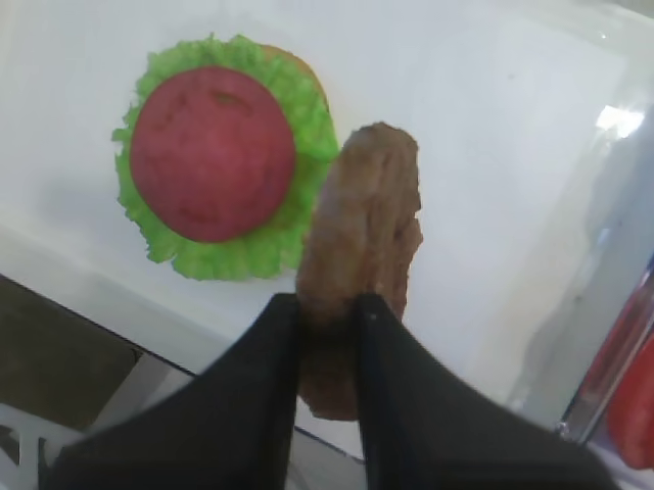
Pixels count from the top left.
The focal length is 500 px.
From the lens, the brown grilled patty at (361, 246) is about 116 millimetres away.
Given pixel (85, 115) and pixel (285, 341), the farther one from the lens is pixel (85, 115).
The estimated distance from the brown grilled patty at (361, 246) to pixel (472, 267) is 153 millimetres.
